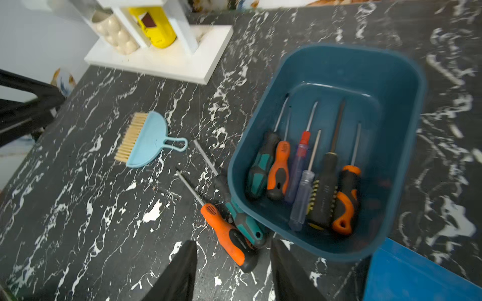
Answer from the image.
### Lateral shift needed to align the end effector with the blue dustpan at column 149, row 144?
176 mm to the left

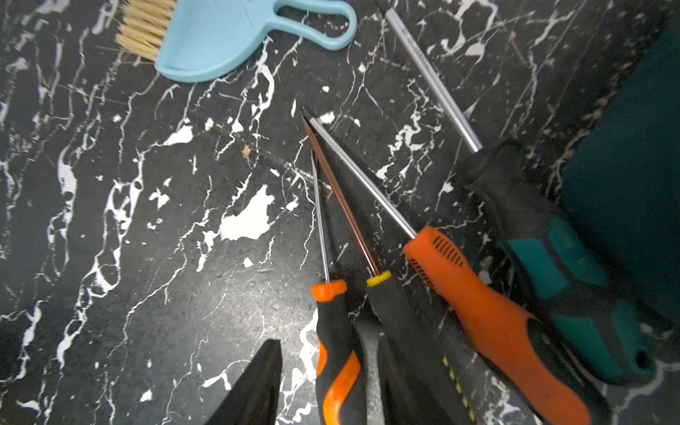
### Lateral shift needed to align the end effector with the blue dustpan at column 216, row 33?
79 mm to the left

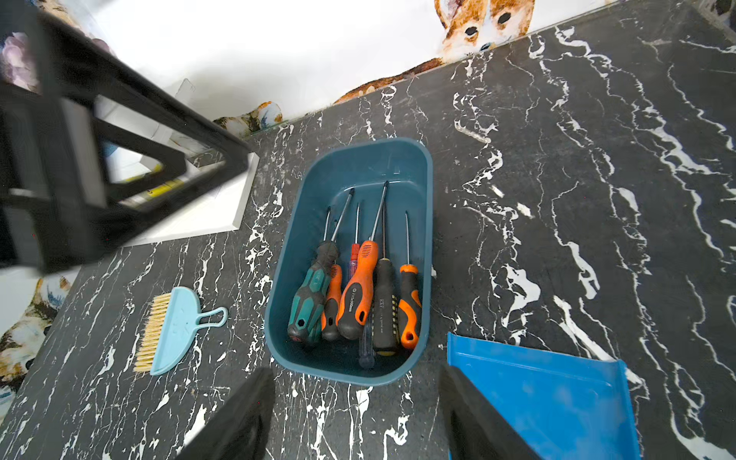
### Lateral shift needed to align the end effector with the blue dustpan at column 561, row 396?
163 mm to the right

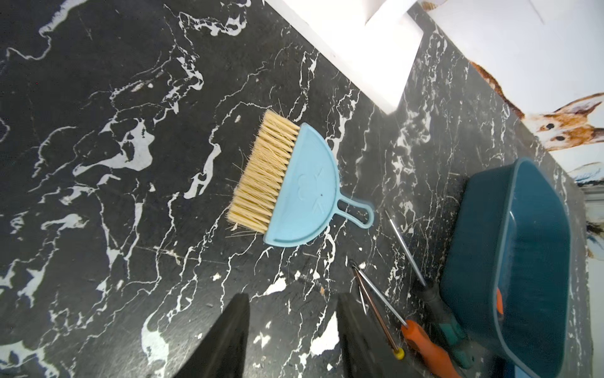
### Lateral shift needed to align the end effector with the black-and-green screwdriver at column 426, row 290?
153 mm to the right

